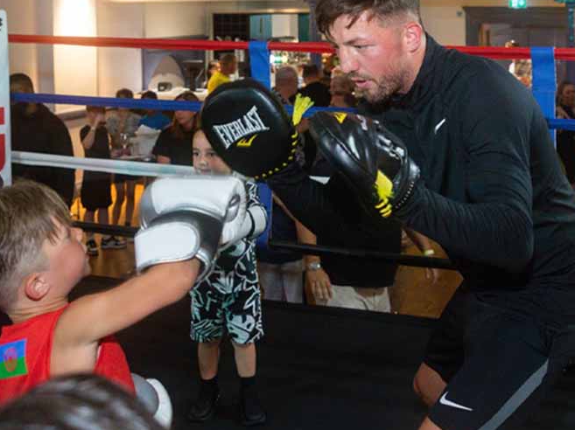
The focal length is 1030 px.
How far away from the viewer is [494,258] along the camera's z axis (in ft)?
4.99

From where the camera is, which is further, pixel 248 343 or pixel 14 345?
pixel 248 343

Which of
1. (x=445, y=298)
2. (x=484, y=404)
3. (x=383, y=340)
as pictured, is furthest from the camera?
(x=445, y=298)

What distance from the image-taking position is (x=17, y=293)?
1.46 m

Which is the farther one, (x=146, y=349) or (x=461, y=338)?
(x=146, y=349)

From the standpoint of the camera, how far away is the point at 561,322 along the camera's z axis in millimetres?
1778

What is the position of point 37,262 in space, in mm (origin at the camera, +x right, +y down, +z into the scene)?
(-346, 66, 1448)

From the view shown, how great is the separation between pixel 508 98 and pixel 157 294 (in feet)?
2.21

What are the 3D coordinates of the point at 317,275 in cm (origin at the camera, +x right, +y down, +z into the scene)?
(10, 21, 356)

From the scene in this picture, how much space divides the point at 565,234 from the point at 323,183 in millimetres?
438

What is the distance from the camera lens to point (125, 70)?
10132 mm

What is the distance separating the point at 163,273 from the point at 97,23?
8886 millimetres

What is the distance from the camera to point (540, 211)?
5.81 ft

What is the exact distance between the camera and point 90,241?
6170mm

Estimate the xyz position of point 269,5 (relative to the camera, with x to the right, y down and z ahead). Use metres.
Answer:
(-0.20, -2.30, 11.29)

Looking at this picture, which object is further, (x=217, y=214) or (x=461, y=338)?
(x=461, y=338)

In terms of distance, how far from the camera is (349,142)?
4.73 ft

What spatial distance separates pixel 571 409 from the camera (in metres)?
2.73

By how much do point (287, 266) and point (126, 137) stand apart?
2.69 meters

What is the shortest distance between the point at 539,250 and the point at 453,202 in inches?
13.1

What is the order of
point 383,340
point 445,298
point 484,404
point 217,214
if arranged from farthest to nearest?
1. point 445,298
2. point 383,340
3. point 484,404
4. point 217,214

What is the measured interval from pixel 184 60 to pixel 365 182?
10.2 meters

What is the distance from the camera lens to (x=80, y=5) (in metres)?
9.36
